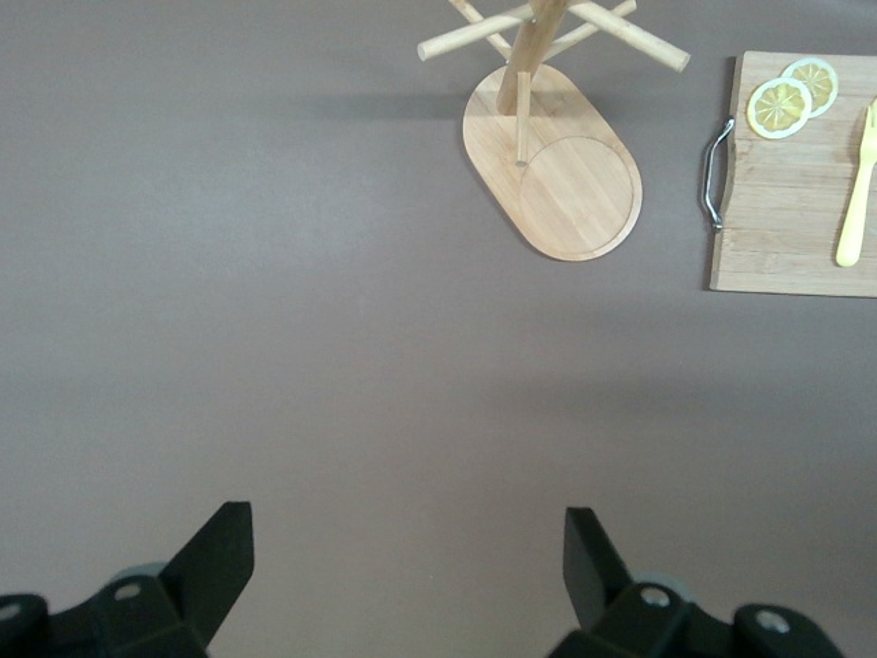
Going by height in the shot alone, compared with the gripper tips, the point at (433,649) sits lower.
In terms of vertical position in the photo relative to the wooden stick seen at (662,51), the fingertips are further down.
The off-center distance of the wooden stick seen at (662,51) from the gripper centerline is 5.1 inches right.
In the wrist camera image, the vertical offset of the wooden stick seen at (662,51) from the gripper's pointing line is 8.1 inches up.
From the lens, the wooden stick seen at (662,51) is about 11.3 inches away.
